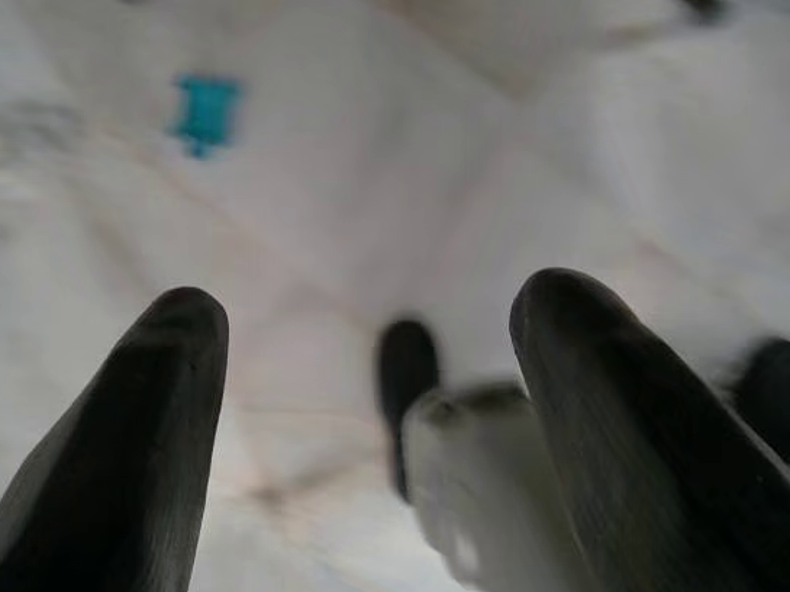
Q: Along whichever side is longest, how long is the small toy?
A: 9.2 cm
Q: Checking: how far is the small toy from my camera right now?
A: 63.1 cm
